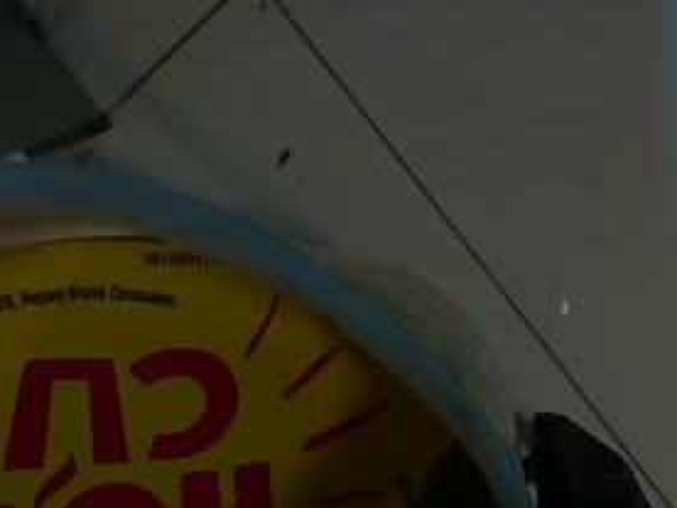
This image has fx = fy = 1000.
Tell me the distance between the surface at (423, 155) and the surface at (231, 477). Measure in m. Digits only.
0.606

Which has the larger distance to the camera, the surface at (423, 155) or the surface at (231, 477)?
surface at (423, 155)

From where the camera stands, is the surface at (300, 425) or the surface at (202, 18) closer?
surface at (300, 425)

How far off is the surface at (202, 18) from the surface at (114, 391)? Measure in m. Digits only.
0.650

How much greater is the camera distance to the surface at (114, 391) than to the surface at (489, 489)? Measure in m. Digits only.
0.024

The surface at (489, 489) is how far from the surface at (621, 408)? Measure in m. Digits only.
0.674

For this image, determine the depth of the surface at (621, 408). Measure in m. Digits only.
0.710

